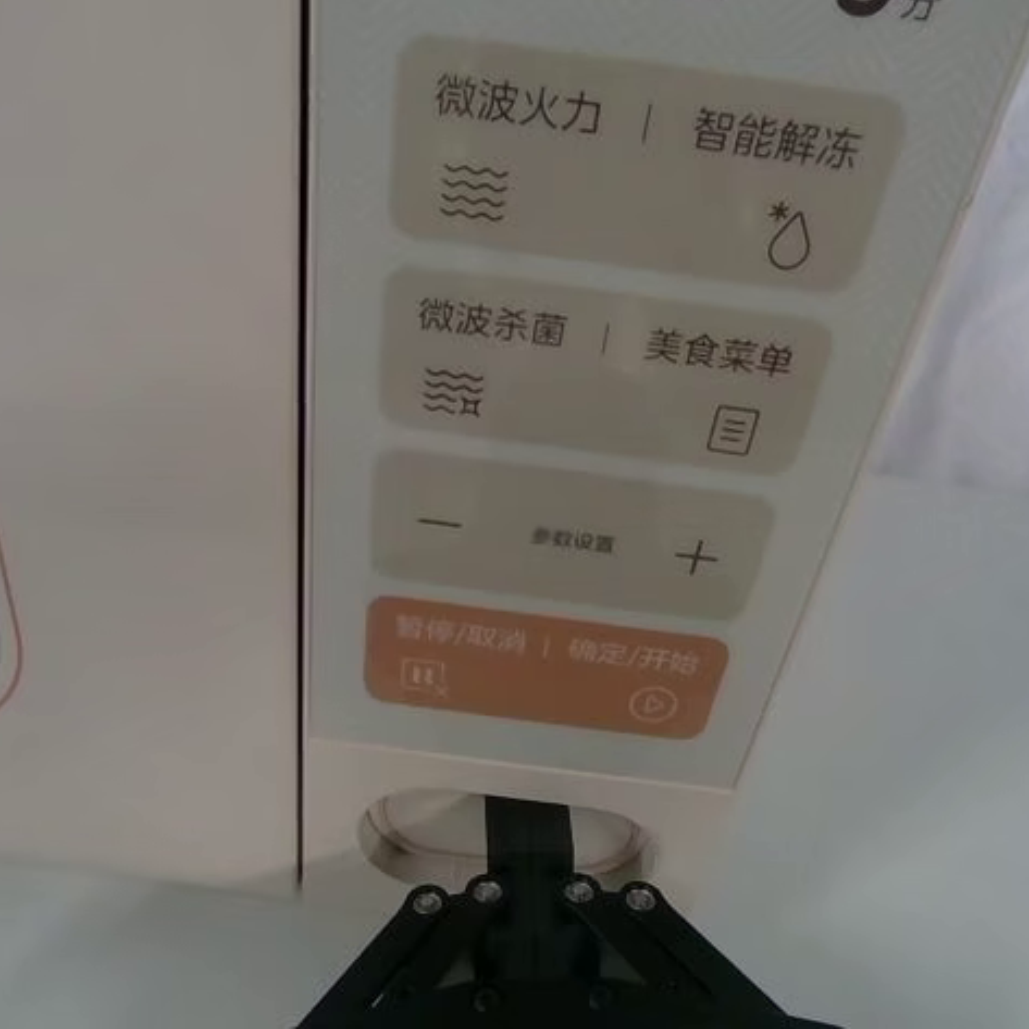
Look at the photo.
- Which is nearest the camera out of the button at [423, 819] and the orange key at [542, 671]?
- the orange key
